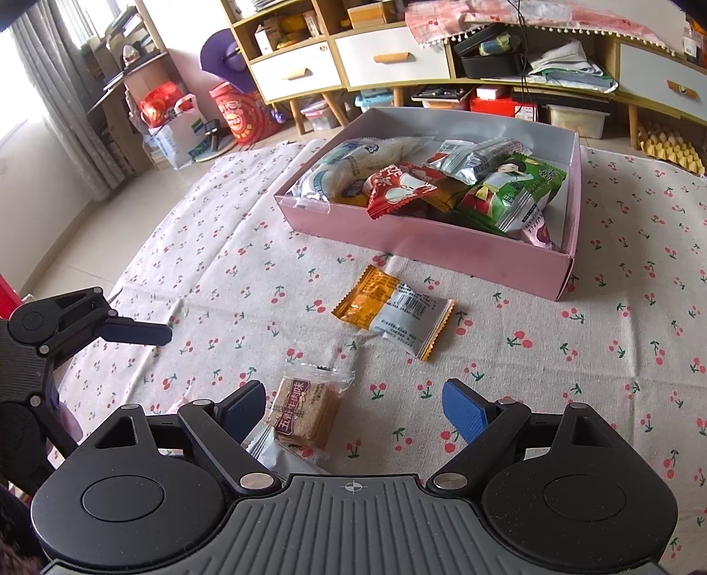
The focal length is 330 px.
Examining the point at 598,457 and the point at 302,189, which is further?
the point at 302,189

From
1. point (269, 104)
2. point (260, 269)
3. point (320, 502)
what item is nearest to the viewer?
point (320, 502)

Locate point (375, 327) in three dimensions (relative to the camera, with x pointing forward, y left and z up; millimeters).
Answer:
(219, -14, -15)

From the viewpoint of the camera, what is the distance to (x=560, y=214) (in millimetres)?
247

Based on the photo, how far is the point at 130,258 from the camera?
120.1 centimetres

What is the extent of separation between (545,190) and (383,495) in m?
0.257

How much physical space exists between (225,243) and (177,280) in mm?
71

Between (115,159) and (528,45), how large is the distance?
259.7 centimetres

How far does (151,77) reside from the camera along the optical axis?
130.7 cm

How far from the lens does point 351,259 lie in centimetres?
27.1

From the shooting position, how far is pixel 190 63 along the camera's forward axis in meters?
1.306

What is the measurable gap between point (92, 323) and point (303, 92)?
48.32 inches

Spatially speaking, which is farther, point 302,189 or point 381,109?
point 381,109

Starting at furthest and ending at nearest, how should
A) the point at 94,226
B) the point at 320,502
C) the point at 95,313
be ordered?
the point at 94,226
the point at 95,313
the point at 320,502

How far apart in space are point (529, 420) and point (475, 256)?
15.6 centimetres

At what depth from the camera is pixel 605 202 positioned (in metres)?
0.241

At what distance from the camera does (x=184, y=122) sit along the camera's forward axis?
4.580 feet

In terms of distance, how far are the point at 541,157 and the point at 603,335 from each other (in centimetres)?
22.0

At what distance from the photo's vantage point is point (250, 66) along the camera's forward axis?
3.316ft

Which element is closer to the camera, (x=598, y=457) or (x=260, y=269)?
(x=598, y=457)

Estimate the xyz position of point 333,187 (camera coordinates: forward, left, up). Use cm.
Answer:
(25.7, 1.7, 9.5)

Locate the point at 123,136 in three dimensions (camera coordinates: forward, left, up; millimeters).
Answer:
(1702, 1661, 1207)

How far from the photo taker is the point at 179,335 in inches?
11.16
